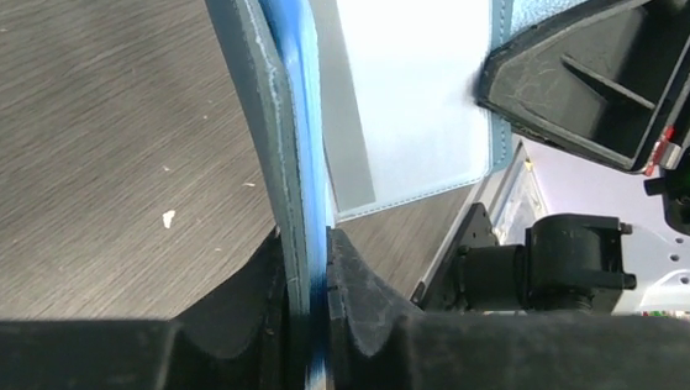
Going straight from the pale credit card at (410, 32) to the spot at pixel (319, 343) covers 8.5 cm.
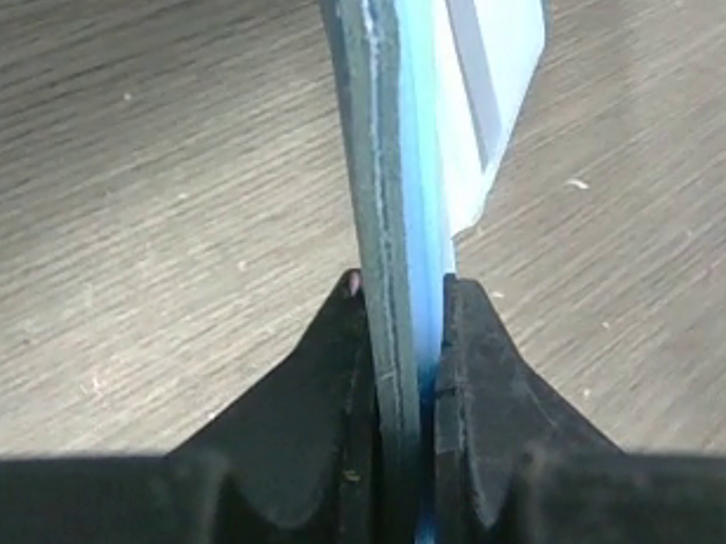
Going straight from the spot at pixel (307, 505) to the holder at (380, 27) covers 4.4 cm.
